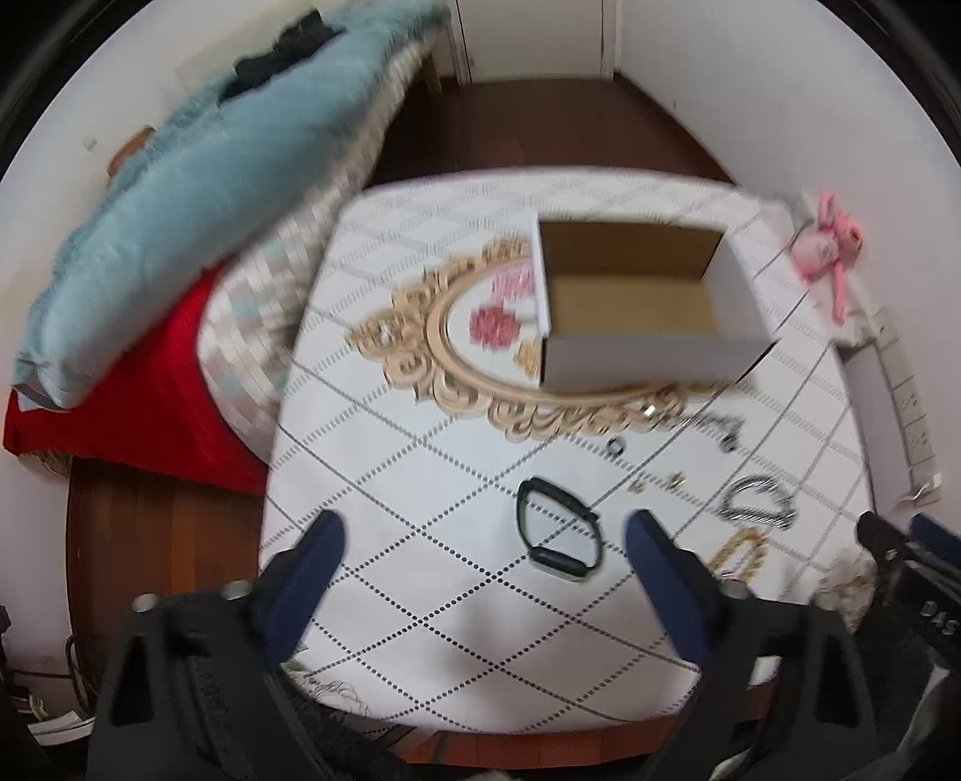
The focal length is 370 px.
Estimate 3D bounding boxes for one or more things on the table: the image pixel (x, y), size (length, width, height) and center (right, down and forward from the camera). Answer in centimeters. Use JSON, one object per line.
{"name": "black fitness band", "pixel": [563, 564], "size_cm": [7.4, 5.1, 2.3], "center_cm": [5.0, 9.1, 22.8]}
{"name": "white cardboard box", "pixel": [621, 304], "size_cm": [18.6, 13.1, 7.0], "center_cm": [13.4, -7.5, 26.8]}

